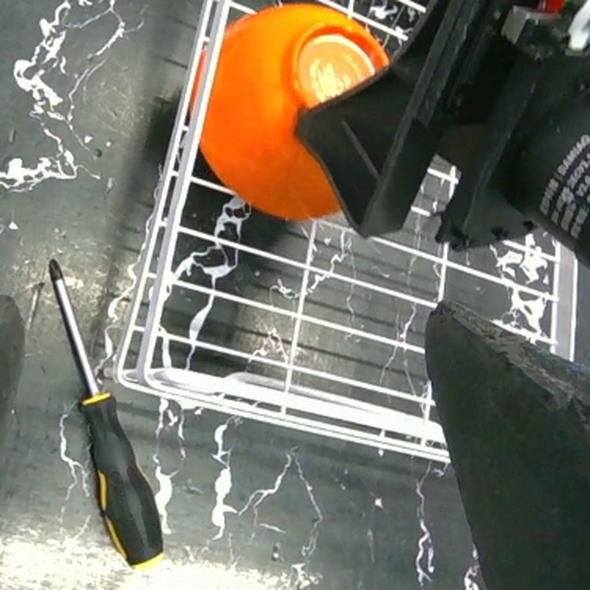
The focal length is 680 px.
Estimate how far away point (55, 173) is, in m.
0.365
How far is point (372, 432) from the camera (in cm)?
40.2
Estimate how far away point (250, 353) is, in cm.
38.4
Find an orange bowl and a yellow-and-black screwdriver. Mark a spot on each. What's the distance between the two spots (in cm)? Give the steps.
Orange bowl: pixel (302, 54), depth ≈ 31.5 cm
Yellow-and-black screwdriver: pixel (126, 501), depth ≈ 32.2 cm
Gap in the image plane ≈ 22.7 cm
Depth gap = 32.2 - 31.5 = 0.7 cm
Total distance = √(gap in the image plane² + depth gap²) = √(22.7² + 0.7²) = 22.7 cm
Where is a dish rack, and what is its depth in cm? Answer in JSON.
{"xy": [280, 306], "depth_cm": 39.6}
